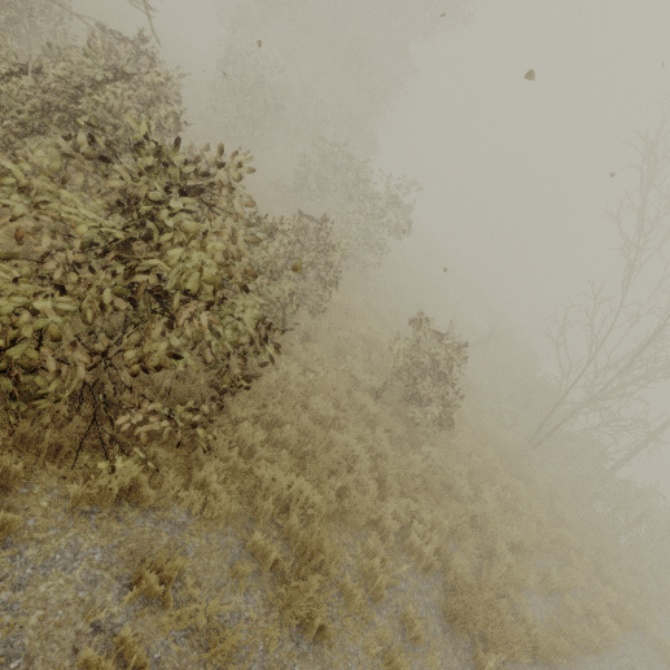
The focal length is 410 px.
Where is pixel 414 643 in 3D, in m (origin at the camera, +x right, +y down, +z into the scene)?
(1.04, 3.97, 5.23)

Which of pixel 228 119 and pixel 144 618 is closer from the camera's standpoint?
pixel 144 618

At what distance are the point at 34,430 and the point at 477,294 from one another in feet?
102

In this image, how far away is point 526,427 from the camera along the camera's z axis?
15.9 m

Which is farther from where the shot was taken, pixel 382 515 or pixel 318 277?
pixel 318 277

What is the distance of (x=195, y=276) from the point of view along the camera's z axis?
3636mm

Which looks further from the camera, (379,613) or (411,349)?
(411,349)

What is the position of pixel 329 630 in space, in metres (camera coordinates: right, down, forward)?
(-0.04, 3.17, 4.44)

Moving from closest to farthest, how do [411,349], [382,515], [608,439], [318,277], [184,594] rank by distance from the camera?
[184,594], [382,515], [411,349], [318,277], [608,439]

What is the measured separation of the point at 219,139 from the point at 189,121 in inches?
89.2

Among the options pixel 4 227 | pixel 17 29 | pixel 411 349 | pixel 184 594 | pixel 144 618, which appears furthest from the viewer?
pixel 17 29

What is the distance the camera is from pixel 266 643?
4.21m

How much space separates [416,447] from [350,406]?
1779mm

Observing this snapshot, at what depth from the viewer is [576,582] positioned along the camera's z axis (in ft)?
27.1

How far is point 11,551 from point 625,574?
1363 centimetres

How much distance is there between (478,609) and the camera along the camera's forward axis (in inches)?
221

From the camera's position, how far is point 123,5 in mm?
29825

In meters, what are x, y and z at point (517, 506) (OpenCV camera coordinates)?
(4.59, 4.28, 9.97)

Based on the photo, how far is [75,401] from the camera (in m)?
4.82

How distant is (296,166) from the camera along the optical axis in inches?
1069

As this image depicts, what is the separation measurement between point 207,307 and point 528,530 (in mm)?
8251

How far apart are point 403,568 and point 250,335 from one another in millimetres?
3825
